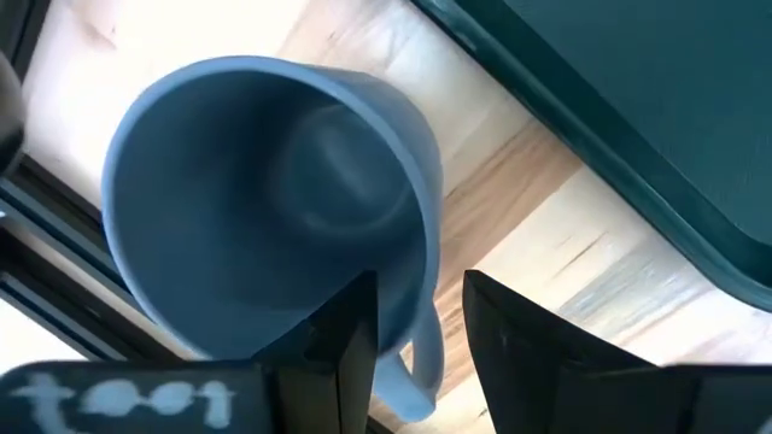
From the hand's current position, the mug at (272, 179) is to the left.
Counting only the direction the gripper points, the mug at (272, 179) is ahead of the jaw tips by 7.5 centimeters.
